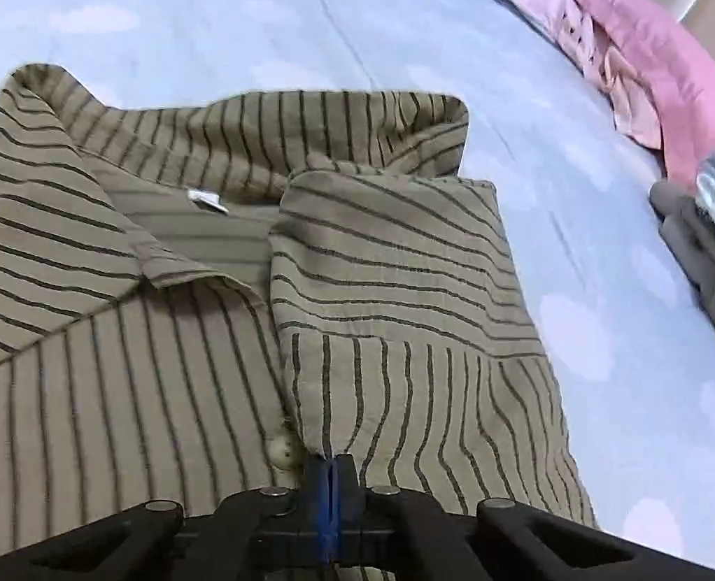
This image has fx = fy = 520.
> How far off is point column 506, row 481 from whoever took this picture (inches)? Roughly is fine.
That's 8 in.
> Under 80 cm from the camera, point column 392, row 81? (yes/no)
yes
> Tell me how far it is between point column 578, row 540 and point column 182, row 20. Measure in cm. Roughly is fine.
~47 cm
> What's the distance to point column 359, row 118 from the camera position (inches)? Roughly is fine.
11 in or so.
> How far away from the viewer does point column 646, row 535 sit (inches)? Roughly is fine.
Maybe 10 in.
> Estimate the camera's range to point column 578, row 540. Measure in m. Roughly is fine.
Roughly 0.08 m from the viewpoint.
